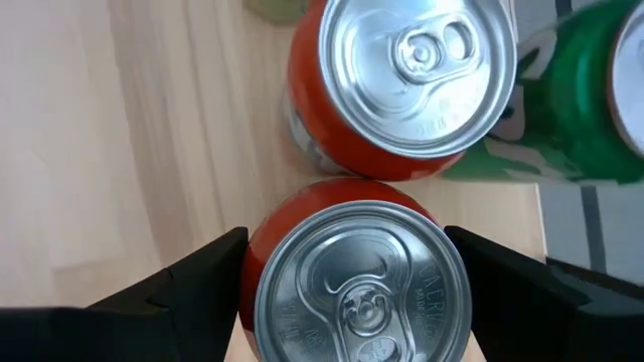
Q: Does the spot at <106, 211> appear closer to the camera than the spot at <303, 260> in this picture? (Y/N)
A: N
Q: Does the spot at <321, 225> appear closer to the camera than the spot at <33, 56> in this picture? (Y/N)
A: Y
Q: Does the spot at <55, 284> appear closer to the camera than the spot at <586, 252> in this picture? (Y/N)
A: Y
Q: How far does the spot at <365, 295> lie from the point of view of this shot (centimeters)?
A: 8 cm
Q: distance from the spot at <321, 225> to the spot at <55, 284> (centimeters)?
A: 24 cm
